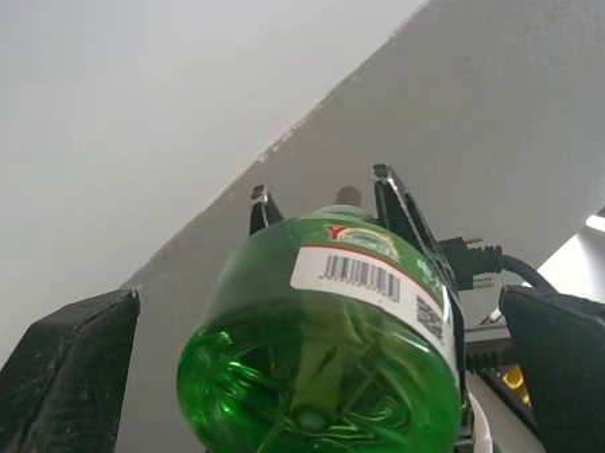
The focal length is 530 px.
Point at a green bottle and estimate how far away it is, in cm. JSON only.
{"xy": [320, 380], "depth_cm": 8.9}
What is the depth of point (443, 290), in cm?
10.9
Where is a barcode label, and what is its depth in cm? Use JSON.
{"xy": [357, 273], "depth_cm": 9.1}
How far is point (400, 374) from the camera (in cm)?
8.6
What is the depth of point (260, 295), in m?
0.089
